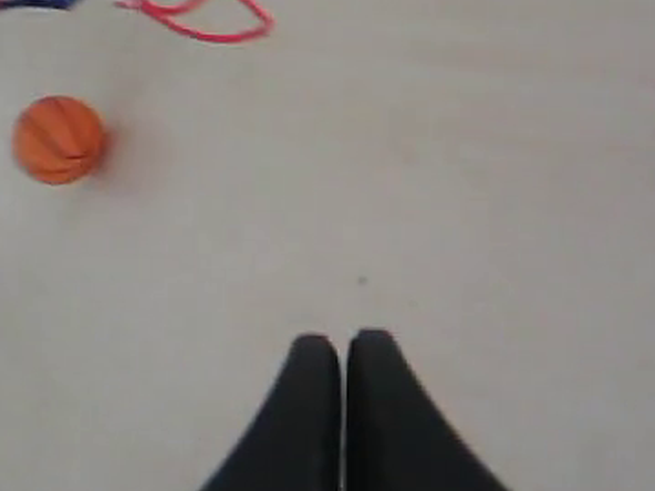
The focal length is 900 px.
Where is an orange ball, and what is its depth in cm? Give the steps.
Position in the image: (57, 141)
Edge pixels: (13, 140), (104, 140)
Size in the image = 104 − 13 = 91 px
Actual size ≈ 6.3 cm
Depth = focal length × actual size / size in the image = 900 × 6.3 / 91 = 62.3 cm
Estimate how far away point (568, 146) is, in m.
0.335
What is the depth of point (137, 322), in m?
0.517
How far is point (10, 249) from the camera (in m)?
0.678
